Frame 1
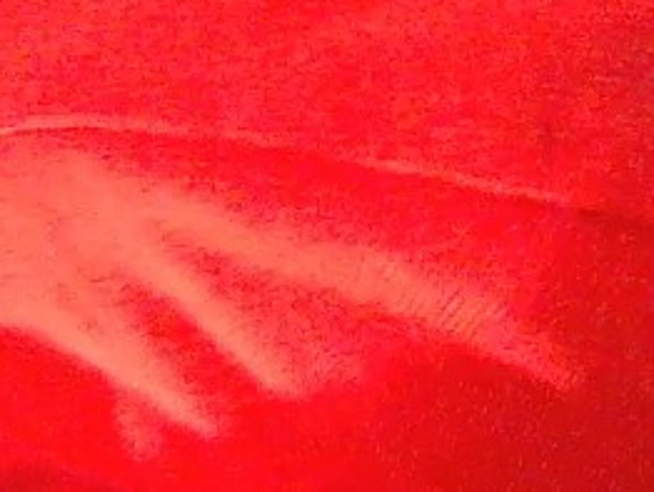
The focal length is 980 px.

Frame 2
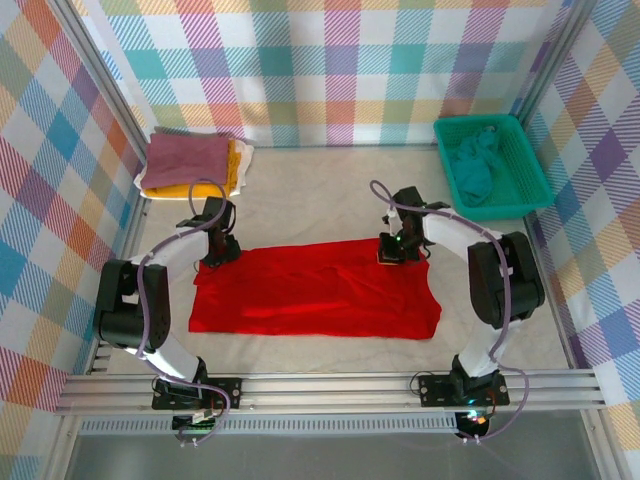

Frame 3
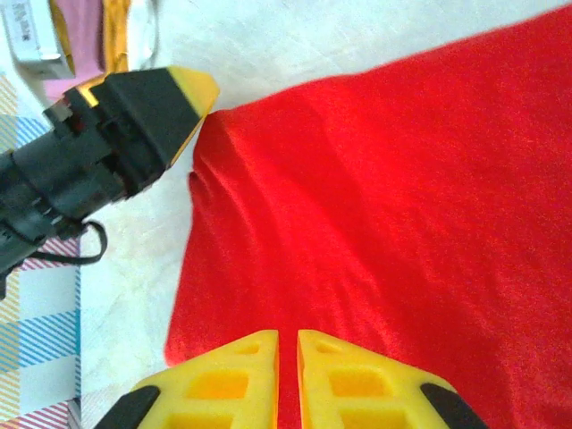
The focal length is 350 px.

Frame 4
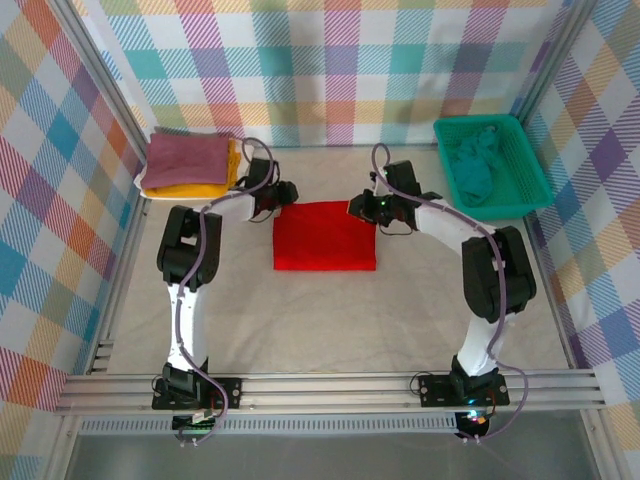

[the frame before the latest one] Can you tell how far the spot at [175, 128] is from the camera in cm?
20.9cm
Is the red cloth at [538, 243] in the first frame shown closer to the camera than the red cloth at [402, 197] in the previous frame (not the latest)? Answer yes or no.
yes
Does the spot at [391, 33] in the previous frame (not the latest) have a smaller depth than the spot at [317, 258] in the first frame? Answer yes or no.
no
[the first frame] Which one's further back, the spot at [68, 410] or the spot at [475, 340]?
the spot at [68, 410]
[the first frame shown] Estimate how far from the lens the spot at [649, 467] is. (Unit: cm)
9.1cm
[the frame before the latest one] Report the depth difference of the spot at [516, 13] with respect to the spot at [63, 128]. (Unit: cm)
-4.6cm
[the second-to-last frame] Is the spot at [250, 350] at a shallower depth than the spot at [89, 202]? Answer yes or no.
yes
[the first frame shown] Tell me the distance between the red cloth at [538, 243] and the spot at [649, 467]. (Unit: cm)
2.4cm
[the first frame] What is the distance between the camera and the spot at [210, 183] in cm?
9.4cm
